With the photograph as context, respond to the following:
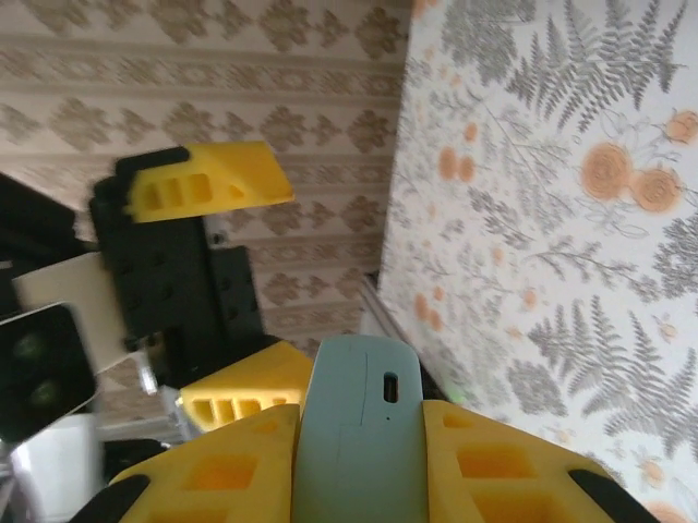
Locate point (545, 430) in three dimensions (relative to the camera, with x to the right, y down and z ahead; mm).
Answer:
(175, 154, 382)

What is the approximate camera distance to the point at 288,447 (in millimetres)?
71

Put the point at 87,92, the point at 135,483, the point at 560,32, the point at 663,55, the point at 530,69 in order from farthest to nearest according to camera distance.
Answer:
the point at 87,92, the point at 530,69, the point at 560,32, the point at 663,55, the point at 135,483

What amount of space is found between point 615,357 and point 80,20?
66.7 centimetres

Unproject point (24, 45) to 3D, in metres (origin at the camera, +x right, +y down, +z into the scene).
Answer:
(-0.392, -0.258, 0.504)

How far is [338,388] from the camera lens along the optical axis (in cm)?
8.9

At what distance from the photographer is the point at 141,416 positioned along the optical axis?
2.636 feet

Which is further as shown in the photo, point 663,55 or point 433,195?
point 433,195

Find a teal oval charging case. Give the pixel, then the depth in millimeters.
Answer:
(354, 437), 78 millimeters

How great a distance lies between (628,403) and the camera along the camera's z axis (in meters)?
0.30

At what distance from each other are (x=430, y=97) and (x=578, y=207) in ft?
0.88

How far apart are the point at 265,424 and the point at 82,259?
0.15m

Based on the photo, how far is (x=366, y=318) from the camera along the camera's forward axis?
816 mm

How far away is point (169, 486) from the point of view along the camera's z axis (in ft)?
0.20

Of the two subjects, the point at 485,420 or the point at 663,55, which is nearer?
the point at 485,420

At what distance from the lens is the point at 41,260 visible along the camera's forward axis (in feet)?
0.59

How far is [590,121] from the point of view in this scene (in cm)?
31.3

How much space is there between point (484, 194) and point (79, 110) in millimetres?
523
